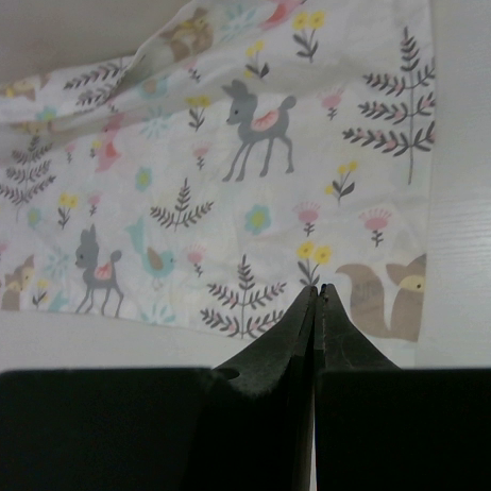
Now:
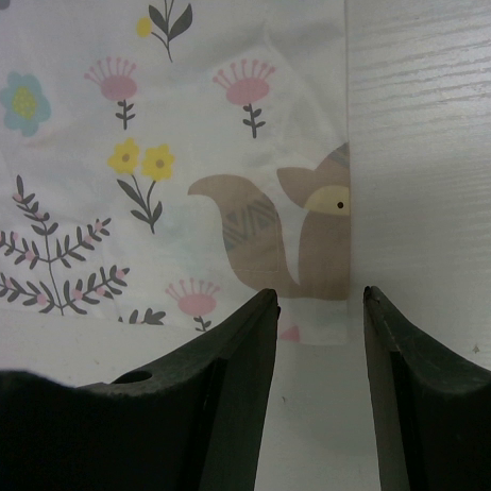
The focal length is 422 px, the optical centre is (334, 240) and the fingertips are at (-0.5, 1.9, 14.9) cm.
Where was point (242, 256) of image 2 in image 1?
[359, 311]
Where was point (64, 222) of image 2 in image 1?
[259, 283]
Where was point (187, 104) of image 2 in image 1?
[343, 227]
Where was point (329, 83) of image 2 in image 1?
[419, 223]
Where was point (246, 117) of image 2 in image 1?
[373, 236]
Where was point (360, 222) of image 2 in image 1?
[429, 297]
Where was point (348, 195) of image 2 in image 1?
[423, 281]
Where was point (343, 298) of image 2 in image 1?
[415, 341]
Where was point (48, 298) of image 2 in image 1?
[236, 327]
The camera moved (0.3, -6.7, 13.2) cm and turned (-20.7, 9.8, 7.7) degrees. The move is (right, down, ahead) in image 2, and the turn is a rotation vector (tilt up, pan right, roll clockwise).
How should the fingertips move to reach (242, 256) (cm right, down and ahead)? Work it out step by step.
Same point in image 1: (359, 311)
Lens distortion: small
Without the rotation = (359, 311) rotated by (20.7, -9.8, -7.7) degrees = (285, 158)
Shift in y = 158 − 256 = -98 px
Pixels from centre = 158 − 240 = -82 px
Depth = (focal length × move down − pixels from centre × move ahead) ÷ shift = (422 × (-6.7) − (-82) × 13.2) ÷ (-98) = (-2827.4 − (-1082.4)) ÷ (-98) = -1745 ÷ (-98) = 17.8 cm
Right of the camera = (x − centre x) × depth ÷ focal length = (242 − 334) × 17.8 ÷ 422 = -3.9 cm
Down from the camera = (y − centre y) × depth ÷ focal length = (256 − 240) × 17.8 ÷ 422 = 0.7 cm
From the fingertips = (right, down, depth) − fingertips = (-3.9, 0.7, 17.8) − (-0.5, 1.9, 14.9) = (-3.4, -1.2, 2.9) cm
Between the fingers? no
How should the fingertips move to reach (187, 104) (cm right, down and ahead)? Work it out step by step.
Same point in image 1: (343, 227)
Lens distortion: small
Without the rotation = (343, 227) rotated by (20.7, -9.8, -7.7) degrees = (254, 68)
Shift in x = 254 − 187 = 67 px
Pixels from centre = 254 − 334 = -80 px
Depth = (focal length × move right − pixels from centre × move ahead) ÷ shift = (422 × 0.3 − (-80) × 13.2) ÷ 67 = (126.6 − (-1056)) ÷ 67 = 1182.6 ÷ 67 = 17.7 cm
Right of the camera = (x − centre x) × depth ÷ focal length = (187 − 334) × 17.7 ÷ 422 = -6.2 cm
Down from the camera = (y − centre y) × depth ÷ focal length = (104 − 240) × 17.7 ÷ 422 = -5.7 cm
From the fingertips = (right, down, depth) − fingertips = (-6.2, -5.7, 17.7) − (-0.5, 1.9, 14.9) = (-5.7, -7.6, 2.8) cm
Between the fingers? no
